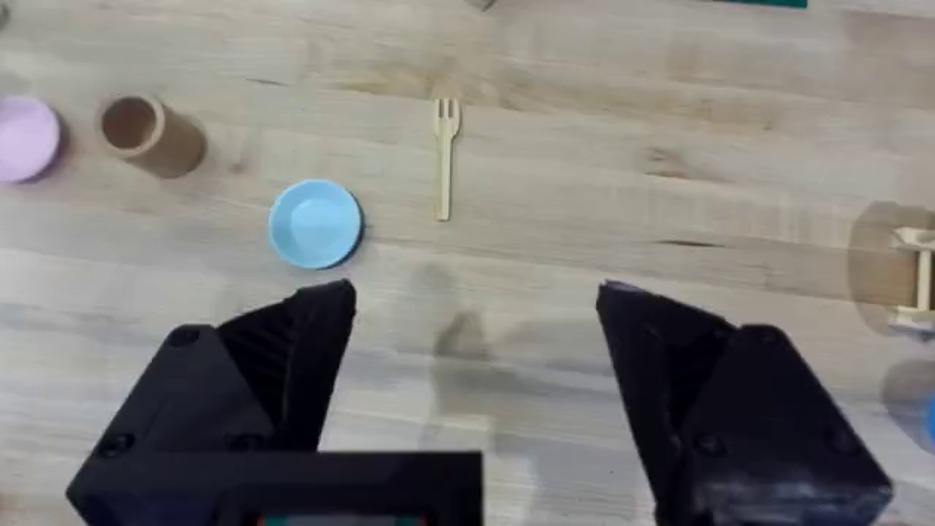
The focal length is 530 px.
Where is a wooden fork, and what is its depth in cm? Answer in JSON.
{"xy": [444, 174], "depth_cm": 47.0}
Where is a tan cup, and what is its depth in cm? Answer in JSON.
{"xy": [143, 132], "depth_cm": 45.8}
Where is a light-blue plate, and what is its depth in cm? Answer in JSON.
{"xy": [316, 224], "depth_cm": 46.3}
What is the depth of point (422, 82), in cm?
48.7
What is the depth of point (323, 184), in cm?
46.3
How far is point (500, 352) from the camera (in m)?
0.45
